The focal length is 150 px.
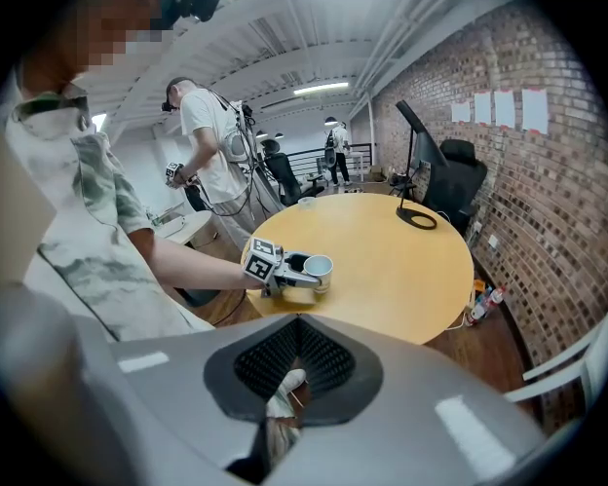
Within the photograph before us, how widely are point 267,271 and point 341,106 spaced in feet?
19.59

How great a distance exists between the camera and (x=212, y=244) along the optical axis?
2.30m

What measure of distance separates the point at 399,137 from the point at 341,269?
123.80 inches

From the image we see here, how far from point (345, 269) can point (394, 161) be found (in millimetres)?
3373

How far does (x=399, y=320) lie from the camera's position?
28.4cm

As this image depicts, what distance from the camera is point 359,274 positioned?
0.42 m

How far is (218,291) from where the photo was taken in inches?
56.10

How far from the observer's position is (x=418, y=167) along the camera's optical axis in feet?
5.58

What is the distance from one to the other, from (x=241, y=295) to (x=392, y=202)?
4.867ft

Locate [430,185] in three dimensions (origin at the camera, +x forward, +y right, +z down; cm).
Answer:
(102.2, 111.7, -50.6)

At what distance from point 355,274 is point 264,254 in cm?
27.5

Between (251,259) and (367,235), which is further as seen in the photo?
(367,235)

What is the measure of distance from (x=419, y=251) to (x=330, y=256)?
1.040ft

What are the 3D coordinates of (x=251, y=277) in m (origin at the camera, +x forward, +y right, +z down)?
(0.328, -0.121, 0.080)

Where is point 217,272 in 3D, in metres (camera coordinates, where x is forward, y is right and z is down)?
(0.302, -0.194, 0.066)

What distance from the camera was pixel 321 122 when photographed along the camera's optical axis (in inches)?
161.37

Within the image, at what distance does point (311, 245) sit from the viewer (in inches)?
22.61

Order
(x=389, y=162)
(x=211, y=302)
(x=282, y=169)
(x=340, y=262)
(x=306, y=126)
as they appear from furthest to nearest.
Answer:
1. (x=306, y=126)
2. (x=389, y=162)
3. (x=282, y=169)
4. (x=211, y=302)
5. (x=340, y=262)

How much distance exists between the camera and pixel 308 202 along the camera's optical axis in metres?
0.87

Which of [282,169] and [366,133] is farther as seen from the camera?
[366,133]

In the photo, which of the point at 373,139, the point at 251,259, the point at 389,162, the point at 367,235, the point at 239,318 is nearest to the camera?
the point at 251,259

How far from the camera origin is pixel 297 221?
2.510 feet

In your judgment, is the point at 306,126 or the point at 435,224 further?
the point at 306,126
